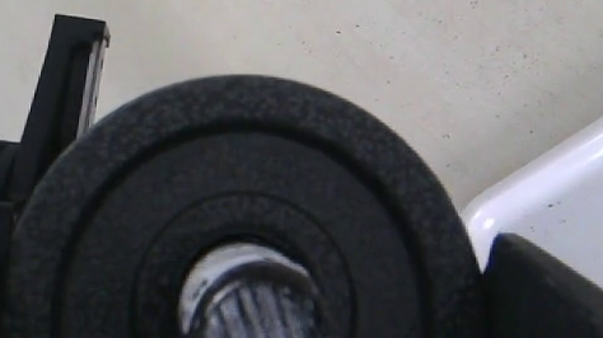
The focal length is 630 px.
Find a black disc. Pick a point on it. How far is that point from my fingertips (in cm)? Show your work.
Where the fingertips would meet: pixel (247, 275), depth ≈ 12.0 cm
Black disc: pixel (244, 163), depth ≈ 10.6 cm
Forward = object depth − fingertip depth = 10.6 − 12.0 = -1.4 cm
Right of the fingertips ≈ 0.0 cm
Down from the fingertips ≈ -2.3 cm
Straight-line distance = √(forward² + right² + down²) = √((-1.4)² + 0.0² + (-2.3)²) = 2.7 cm
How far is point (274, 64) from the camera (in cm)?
43.1
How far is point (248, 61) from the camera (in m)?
0.445
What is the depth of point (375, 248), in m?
0.105
